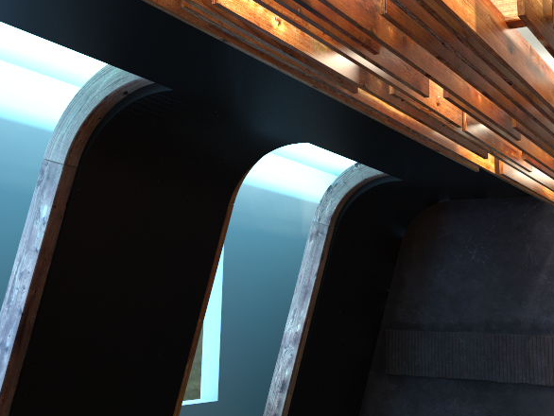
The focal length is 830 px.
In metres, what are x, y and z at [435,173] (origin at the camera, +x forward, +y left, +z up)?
(6.89, -1.31, 0.29)

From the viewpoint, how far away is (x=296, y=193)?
944 cm

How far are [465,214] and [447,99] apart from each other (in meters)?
4.64

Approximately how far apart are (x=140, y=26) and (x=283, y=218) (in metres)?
5.81

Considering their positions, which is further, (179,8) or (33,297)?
(33,297)

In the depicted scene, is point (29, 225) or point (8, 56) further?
point (8, 56)

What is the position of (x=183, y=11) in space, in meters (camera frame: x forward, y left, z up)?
(3.01, 0.34, 0.73)

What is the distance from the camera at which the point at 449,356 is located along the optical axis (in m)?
8.47

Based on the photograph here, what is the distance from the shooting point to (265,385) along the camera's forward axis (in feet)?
28.5

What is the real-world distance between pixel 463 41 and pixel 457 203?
5.57 meters

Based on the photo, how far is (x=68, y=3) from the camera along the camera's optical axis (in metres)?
3.20

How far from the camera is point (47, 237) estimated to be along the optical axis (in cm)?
469

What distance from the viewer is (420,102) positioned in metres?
4.15

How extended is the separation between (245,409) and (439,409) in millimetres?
1917

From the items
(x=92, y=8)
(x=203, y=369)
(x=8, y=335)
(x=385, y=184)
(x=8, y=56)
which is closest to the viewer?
(x=92, y=8)

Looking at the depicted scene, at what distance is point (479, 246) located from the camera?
27.8 ft

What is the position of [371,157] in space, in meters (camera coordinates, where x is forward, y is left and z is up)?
(6.27, -0.71, 0.39)

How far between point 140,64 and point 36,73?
2356 millimetres

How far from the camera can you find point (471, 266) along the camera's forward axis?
8480 millimetres

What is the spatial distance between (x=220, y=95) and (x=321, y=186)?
5.51 meters

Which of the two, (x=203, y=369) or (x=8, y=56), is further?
(x=203, y=369)

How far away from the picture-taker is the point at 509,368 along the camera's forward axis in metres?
8.17

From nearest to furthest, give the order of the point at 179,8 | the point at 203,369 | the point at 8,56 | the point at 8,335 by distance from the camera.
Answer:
the point at 179,8, the point at 8,335, the point at 8,56, the point at 203,369
